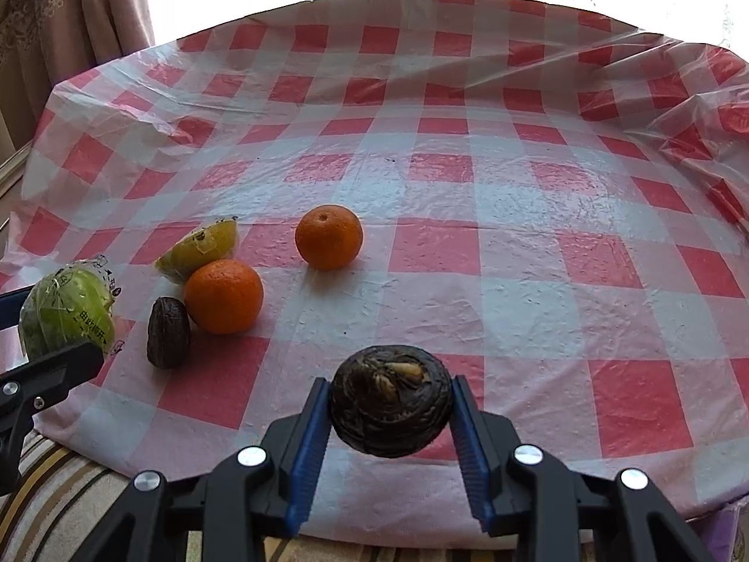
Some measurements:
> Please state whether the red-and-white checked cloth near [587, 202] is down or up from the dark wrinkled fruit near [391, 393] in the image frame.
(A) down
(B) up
(B) up
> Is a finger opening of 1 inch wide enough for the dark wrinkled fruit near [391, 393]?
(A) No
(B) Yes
(A) No
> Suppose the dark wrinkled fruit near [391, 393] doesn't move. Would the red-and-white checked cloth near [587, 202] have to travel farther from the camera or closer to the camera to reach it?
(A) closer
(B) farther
(A) closer
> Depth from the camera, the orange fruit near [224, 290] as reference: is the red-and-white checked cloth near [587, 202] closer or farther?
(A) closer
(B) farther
(B) farther
